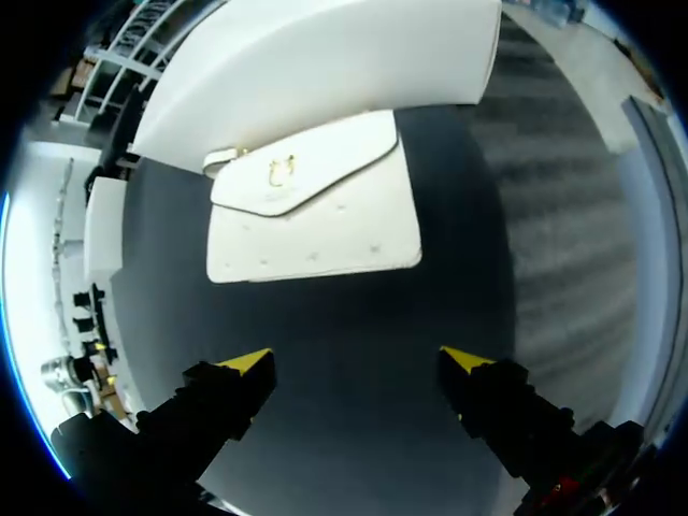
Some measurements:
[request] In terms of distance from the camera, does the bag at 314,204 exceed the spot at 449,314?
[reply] No
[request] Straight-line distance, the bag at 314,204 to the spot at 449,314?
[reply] 5.9 inches
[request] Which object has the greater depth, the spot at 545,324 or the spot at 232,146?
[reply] The spot at 232,146
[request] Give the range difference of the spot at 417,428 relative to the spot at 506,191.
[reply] 1.1 inches
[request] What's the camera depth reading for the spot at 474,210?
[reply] 7.2 inches
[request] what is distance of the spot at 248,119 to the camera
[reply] 7.3 inches
